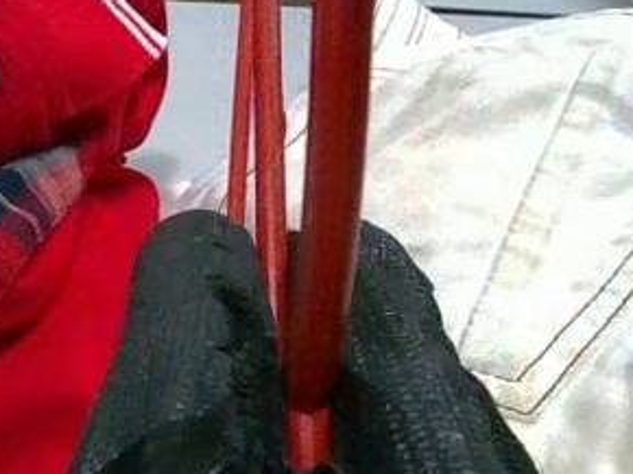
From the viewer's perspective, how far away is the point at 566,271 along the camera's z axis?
236 mm

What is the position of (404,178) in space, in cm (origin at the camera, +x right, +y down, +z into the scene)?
(2.5, -1.7, 26.4)

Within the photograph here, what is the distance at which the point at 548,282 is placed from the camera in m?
0.233

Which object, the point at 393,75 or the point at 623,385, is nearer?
the point at 623,385

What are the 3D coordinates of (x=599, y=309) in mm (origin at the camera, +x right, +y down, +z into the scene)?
(67, 17, 226)

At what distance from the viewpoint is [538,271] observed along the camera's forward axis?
0.236m

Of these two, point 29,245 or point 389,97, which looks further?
point 389,97

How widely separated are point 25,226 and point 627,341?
15.4 centimetres

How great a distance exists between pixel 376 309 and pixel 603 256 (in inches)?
6.98

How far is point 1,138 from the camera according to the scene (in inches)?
9.72

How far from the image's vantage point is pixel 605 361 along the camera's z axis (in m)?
0.213

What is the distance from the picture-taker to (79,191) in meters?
0.269

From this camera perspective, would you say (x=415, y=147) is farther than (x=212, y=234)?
Yes

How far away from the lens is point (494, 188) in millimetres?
254

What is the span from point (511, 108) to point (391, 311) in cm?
21.1

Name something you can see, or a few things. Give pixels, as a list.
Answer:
- red wire [326,112]

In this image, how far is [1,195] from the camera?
0.237m

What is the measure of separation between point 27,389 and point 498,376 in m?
0.117
